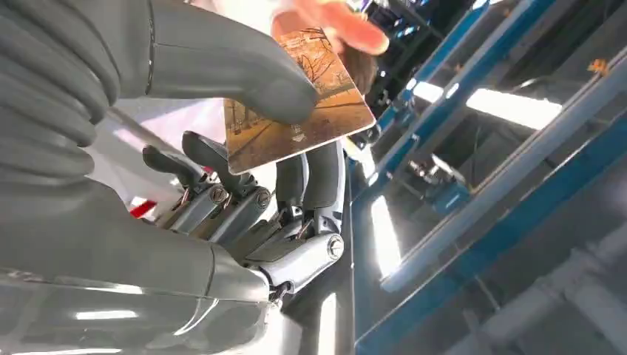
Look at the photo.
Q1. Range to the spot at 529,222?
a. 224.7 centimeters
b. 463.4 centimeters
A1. a.

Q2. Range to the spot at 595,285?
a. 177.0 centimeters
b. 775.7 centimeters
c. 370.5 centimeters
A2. a.

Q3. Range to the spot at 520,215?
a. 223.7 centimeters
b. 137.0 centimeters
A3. a.

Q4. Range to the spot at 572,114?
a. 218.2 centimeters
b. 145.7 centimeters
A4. a.

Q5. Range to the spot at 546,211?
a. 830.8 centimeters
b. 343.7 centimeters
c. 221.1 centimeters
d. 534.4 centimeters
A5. c.

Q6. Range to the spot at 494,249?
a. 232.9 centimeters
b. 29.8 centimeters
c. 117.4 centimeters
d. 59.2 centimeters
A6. a.

